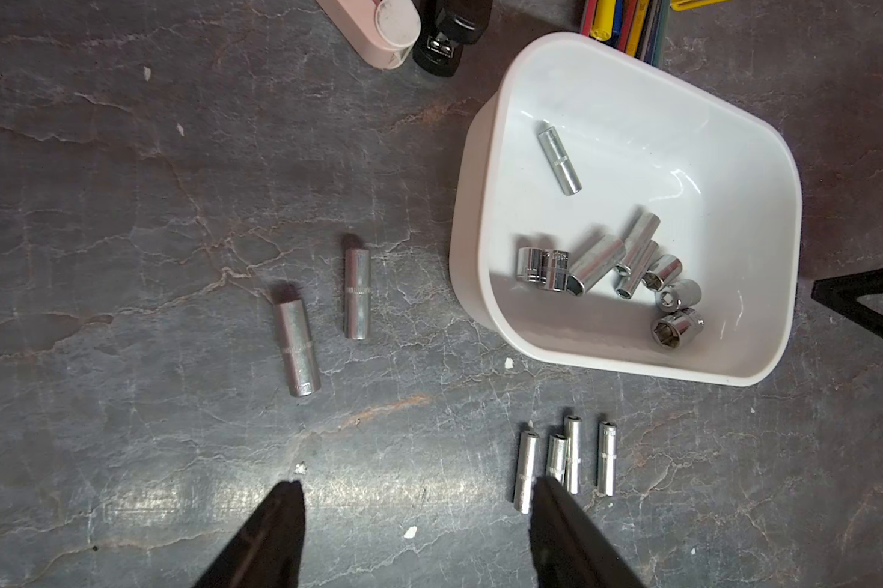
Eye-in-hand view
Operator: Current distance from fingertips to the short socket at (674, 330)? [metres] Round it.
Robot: 0.29 metres
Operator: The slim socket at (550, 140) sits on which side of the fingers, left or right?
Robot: Right
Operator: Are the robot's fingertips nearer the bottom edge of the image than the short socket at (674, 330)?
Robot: Yes
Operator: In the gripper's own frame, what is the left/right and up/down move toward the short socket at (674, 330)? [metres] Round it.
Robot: Right by 0.20 metres / down by 0.09 metres
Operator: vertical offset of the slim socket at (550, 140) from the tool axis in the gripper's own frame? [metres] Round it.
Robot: Up by 0.04 metres
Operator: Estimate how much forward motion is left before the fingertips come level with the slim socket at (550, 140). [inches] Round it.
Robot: 9 inches
